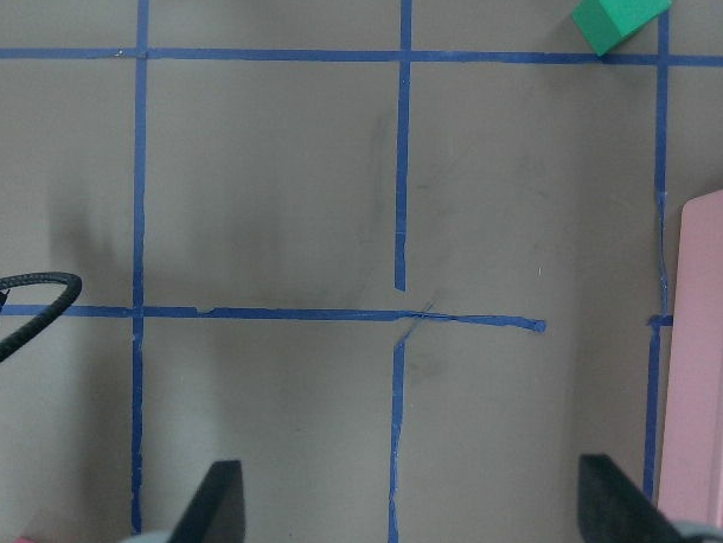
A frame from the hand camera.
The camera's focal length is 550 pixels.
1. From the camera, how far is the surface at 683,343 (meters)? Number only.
0.483
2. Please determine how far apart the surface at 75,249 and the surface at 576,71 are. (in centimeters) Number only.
48.8
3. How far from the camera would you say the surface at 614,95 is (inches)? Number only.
19.6
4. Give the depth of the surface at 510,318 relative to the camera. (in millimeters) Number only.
507
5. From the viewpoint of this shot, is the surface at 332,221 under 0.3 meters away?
nope
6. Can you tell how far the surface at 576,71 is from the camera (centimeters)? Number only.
49.7
